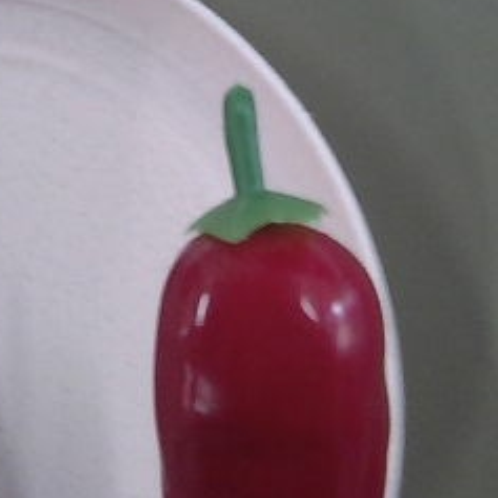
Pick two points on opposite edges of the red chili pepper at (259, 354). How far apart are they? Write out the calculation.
True size ≈ 3.1 cm
Edge pixels: (156, 354), (385, 354)
Apparent size = 385 − 156 = 229 px
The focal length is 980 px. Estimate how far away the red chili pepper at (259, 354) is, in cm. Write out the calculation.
Distance from the camera = focal length × true size ÷ apparent size = 980 × 3.1 ÷ 229 = 13.3 cm
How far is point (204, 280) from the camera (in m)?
0.13
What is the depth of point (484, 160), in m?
0.27
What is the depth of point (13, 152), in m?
0.28
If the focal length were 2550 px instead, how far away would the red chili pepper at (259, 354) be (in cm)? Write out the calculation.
Distance from the camera = focal length × true size ÷ apparent size = 2550 × 3.1 ÷ 229 = 34.5 cm
